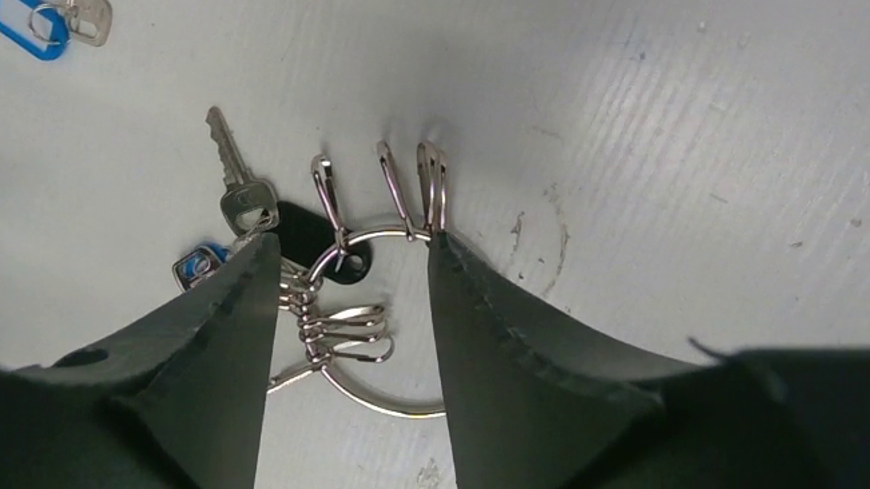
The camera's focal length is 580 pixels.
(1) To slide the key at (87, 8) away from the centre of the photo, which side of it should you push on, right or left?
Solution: right
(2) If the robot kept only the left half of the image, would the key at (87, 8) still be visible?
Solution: yes
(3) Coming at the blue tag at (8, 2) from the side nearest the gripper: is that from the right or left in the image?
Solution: right
